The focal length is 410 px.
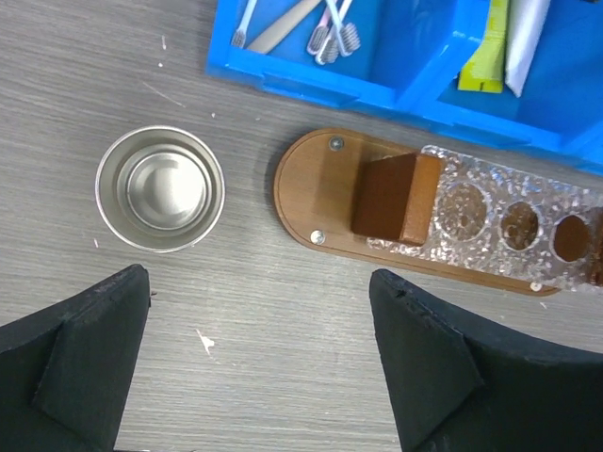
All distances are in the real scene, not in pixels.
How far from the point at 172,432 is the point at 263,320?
0.12 m

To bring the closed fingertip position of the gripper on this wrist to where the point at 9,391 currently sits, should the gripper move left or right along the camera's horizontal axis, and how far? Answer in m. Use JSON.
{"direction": "left", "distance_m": 0.033}

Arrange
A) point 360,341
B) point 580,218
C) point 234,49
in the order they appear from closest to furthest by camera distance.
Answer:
point 234,49
point 580,218
point 360,341

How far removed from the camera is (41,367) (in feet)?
0.24

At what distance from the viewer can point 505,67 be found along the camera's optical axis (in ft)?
1.27

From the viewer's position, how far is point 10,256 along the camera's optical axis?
0.952 feet

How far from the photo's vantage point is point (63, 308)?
0.316ft

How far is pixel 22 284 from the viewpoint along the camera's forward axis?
29.4cm

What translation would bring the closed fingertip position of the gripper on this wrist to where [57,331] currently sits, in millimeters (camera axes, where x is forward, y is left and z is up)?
(-67, 35, -4)

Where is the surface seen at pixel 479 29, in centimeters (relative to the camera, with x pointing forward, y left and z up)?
(26.2, -10.9, 12.2)

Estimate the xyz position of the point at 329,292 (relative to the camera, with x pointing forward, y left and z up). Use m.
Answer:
(0.365, -0.024, -0.059)

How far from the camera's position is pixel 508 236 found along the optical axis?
30.0 centimetres

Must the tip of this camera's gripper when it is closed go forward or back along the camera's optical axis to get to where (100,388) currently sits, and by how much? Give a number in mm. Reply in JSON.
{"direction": "back", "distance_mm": 47}

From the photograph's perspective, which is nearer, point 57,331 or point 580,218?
point 57,331

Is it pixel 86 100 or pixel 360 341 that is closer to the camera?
pixel 86 100

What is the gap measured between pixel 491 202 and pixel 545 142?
105 mm

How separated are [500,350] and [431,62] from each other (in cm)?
24.7

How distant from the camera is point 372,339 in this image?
381 millimetres

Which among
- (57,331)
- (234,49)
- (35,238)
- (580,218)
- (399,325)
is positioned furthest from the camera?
(580,218)

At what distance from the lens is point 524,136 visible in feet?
1.14

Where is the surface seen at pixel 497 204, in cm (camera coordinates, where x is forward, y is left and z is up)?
(29.6, -13.5, 1.5)

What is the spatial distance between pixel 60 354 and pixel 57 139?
0.27 m

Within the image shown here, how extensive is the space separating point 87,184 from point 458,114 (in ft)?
0.96

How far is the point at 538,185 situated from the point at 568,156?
0.10m

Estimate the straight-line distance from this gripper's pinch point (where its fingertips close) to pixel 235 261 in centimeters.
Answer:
19.6

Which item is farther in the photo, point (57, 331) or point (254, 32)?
point (254, 32)

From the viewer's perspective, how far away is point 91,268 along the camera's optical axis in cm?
30.7
